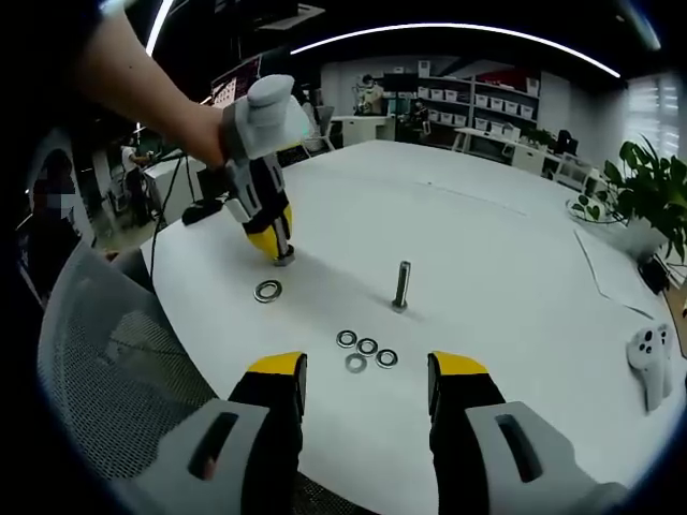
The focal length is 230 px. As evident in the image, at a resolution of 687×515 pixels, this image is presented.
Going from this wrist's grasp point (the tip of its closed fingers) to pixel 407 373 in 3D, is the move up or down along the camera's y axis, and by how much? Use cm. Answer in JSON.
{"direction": "down", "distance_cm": 4.8}

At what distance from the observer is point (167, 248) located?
0.351 meters

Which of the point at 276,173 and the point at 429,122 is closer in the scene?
the point at 276,173

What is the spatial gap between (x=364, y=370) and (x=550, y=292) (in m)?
0.275

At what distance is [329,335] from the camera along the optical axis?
21.1 cm

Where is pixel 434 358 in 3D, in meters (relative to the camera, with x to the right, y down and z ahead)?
(0.037, 0.051, 0.098)

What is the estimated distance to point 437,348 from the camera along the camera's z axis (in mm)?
193

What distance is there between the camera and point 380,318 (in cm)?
22.6

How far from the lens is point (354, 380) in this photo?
0.172 m

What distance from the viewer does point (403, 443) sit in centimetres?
12.4

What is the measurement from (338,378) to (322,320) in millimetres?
67

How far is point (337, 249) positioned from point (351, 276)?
61mm

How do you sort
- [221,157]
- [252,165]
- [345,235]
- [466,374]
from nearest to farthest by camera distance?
[466,374] → [221,157] → [252,165] → [345,235]

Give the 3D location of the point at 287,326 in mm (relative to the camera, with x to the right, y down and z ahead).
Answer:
(-73, 74, 218)

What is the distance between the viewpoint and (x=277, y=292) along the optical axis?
257mm

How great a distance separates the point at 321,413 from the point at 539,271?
0.345 meters

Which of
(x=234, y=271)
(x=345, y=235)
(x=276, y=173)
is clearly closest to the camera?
(x=276, y=173)

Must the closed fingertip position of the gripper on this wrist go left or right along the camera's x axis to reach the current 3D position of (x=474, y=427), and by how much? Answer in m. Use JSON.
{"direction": "right", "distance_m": 0.024}

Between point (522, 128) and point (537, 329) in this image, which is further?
point (522, 128)

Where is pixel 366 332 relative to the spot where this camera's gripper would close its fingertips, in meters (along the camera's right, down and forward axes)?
(-0.003, 0.019, 0.085)

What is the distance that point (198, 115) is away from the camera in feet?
0.505

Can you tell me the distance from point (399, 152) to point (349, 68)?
583.3 cm

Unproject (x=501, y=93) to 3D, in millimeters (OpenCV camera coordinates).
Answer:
(2994, -3372, 3077)

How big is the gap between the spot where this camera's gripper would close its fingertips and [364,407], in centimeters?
7.1

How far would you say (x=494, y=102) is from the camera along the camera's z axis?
3.292m

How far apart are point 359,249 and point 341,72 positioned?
6559 mm

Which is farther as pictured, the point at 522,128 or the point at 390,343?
the point at 522,128
